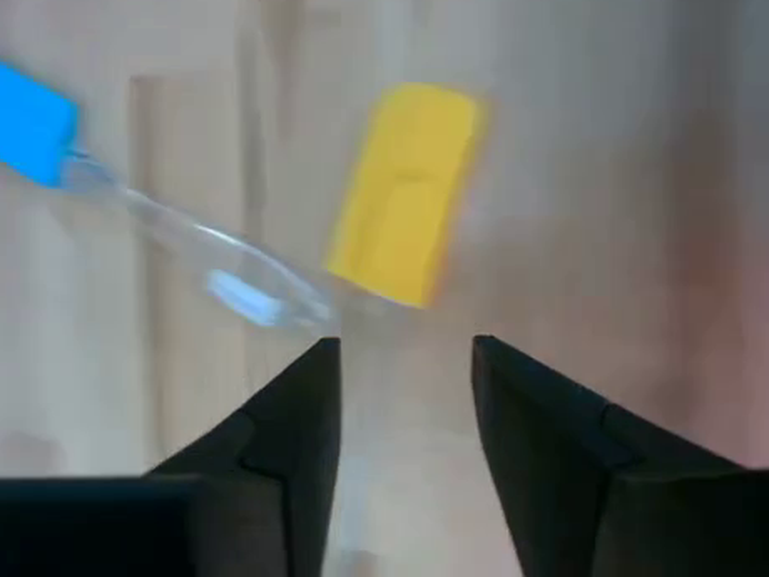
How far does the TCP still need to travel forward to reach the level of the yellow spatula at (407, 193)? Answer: 5.4 cm
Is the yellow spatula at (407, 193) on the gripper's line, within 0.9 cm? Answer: no
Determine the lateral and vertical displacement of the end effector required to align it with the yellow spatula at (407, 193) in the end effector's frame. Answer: right: 0.1 cm; up: 2.3 cm
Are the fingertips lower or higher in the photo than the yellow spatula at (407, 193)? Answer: lower
